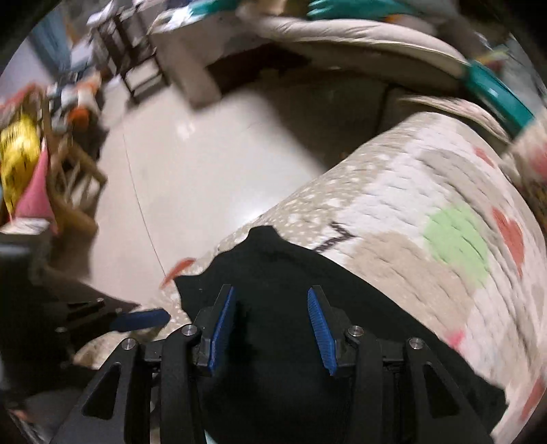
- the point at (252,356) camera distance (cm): 12.3
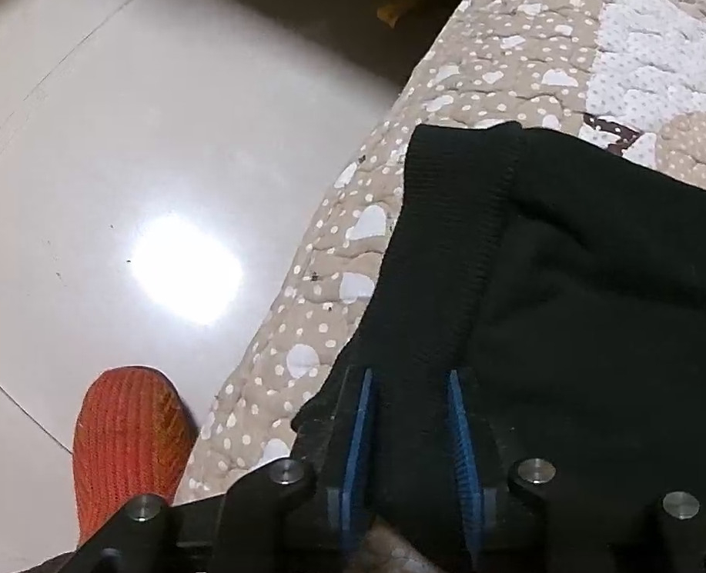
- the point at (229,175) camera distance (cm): 50.3
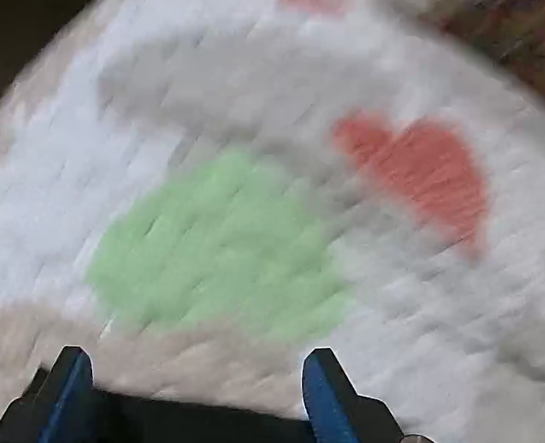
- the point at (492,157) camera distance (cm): 24.1
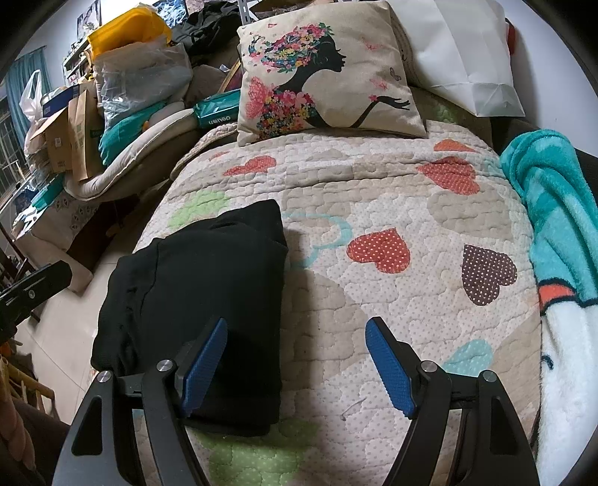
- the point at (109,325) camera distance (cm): 14.1
